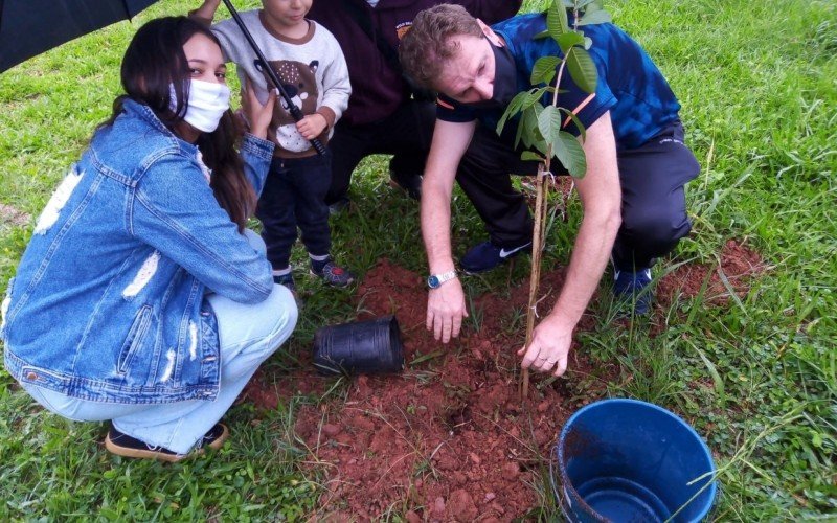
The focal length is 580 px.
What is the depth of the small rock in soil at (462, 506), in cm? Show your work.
Opposite edges: (462, 489), (462, 522)
Actual span: about 10.9 cm
Apparent span = 522 - 489 = 33 px
Depth = focal length * actual span / apparent span = 580 * 10.9 / 33 = 191.6 cm
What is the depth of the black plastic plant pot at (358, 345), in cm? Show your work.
Opposite edges: (312, 357), (403, 344)
Actual span: about 34.6 cm
Apparent span = sqrt((403 - 312)^2 + (357 - 344)^2) = 92 px
Depth = focal length * actual span / apparent span = 580 * 34.6 / 92 = 218.1 cm
